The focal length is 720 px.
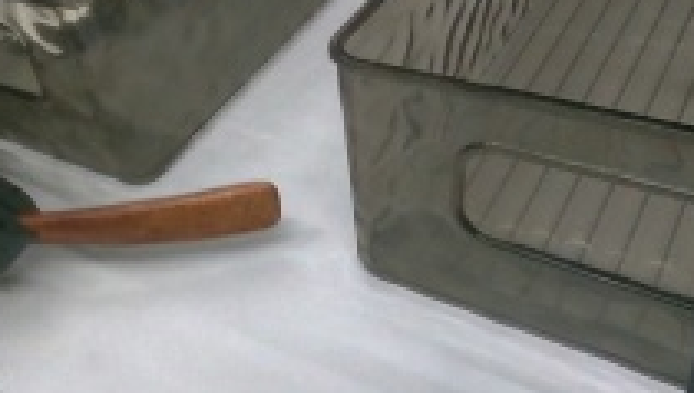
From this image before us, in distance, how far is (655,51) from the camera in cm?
28.8

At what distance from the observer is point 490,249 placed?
0.185 m

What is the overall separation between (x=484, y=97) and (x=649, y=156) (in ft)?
0.111

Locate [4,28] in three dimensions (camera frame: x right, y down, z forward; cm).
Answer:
(-11.4, -5.6, 23.1)

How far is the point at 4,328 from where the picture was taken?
0.713 ft

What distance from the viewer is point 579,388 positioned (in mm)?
188

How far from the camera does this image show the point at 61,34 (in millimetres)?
218

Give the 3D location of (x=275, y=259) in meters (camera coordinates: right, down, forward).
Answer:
(-0.023, 0.020, 0.229)

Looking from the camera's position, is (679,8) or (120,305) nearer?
(120,305)

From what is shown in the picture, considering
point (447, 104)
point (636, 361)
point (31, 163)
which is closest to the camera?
point (447, 104)

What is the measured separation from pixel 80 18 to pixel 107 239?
6.8 centimetres

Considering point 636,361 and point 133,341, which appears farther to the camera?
point 133,341

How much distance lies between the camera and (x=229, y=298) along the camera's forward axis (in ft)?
0.720

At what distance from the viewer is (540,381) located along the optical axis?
0.623ft

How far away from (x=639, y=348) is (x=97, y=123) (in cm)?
18.1

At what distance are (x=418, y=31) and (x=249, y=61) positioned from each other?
0.337 feet

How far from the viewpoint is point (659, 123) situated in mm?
141

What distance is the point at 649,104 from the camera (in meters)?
0.265

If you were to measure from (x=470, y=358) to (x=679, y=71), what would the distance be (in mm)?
148

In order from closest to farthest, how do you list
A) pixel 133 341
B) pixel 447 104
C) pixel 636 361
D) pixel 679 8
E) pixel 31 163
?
pixel 447 104 → pixel 636 361 → pixel 133 341 → pixel 31 163 → pixel 679 8

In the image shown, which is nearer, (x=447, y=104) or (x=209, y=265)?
(x=447, y=104)

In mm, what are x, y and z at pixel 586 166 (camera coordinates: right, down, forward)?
(49, -6, 156)

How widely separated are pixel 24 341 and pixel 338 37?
134mm
